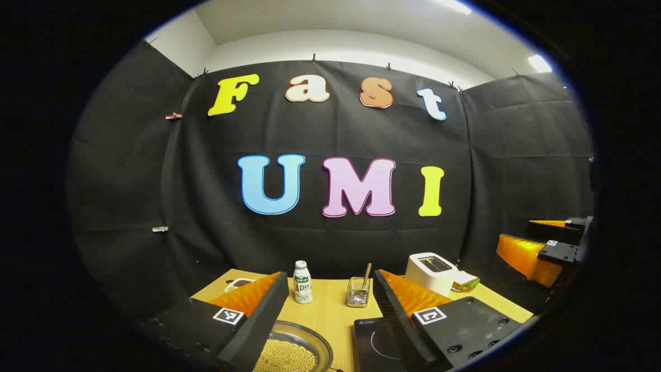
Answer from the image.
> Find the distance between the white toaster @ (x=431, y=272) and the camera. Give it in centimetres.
It's about 43.1 cm away.
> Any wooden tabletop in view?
yes
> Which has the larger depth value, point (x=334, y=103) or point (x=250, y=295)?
Point (x=334, y=103), by depth.
